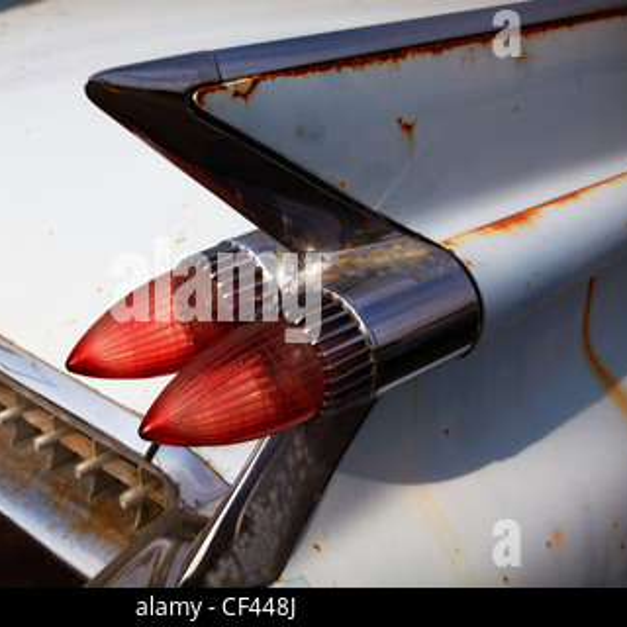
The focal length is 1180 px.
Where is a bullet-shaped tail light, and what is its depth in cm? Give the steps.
Pixel: (328, 355)
Opposite edges: (140, 434), (469, 281)
Size in the image = sqrt((469 - 140)**2 + (434 - 281)**2) = 363 px
Actual size ~ 25.9 cm
Distance from the camera = focal length * actual size / size in the image = 1180 * 25.9 / 363 = 84.2 cm
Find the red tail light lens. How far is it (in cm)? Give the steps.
Pixel: (240, 390)
Opposite edges: (140, 432), (316, 359)
Size in the image = sqrt((316 - 140)**2 + (432 - 359)**2) = 191 px
Actual size ~ 13.7 cm
Distance from the camera = focal length * actual size / size in the image = 1180 * 13.7 / 191 = 84.6 cm
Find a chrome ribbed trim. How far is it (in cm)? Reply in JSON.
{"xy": [18, 410], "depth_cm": 128.7}
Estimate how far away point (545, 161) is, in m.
0.97
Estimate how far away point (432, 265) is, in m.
0.86
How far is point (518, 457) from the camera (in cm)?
97.0
